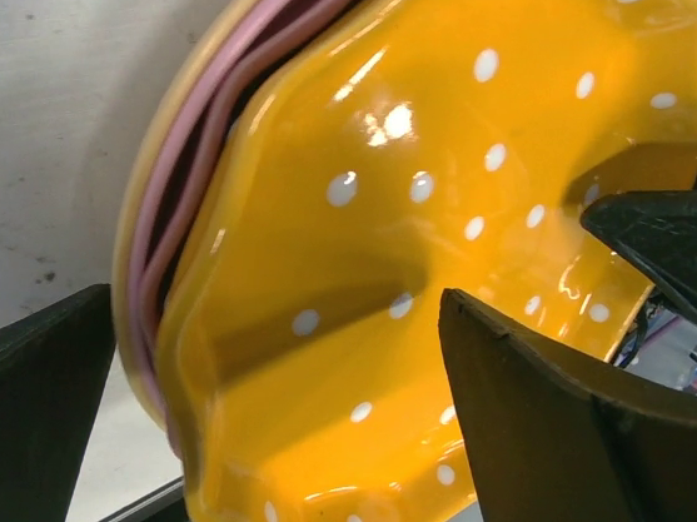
Q1. What lateral offset separates the scalloped orange-yellow dotted plate near (492, 100) from the gripper's fingertips?
A1. right: 5.6 centimetres

Q2. Forward gap along the approach axis between gripper tips and the scalloped orange-yellow dotted plate near (492, 100)?
A2. approx. 3.6 centimetres

